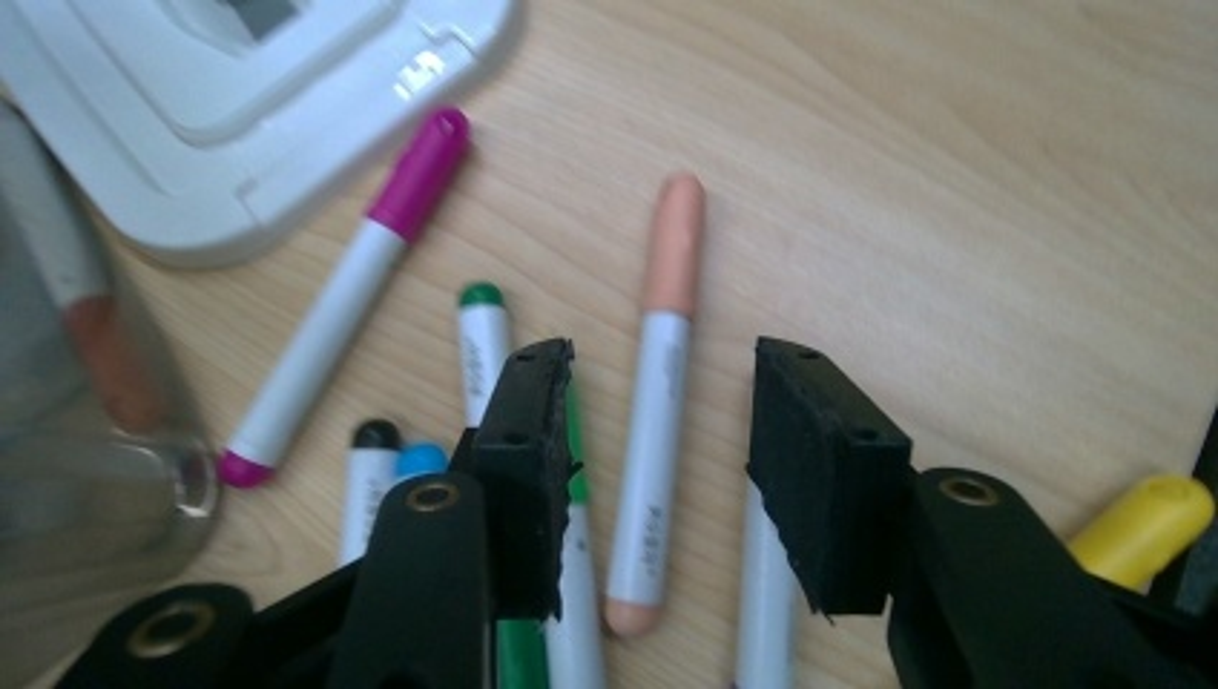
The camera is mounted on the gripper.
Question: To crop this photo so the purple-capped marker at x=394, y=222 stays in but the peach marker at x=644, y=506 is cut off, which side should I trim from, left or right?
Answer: right

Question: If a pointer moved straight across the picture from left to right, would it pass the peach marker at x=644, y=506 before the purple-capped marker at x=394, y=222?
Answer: no

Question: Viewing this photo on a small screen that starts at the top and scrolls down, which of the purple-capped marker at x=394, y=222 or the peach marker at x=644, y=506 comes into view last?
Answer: the peach marker

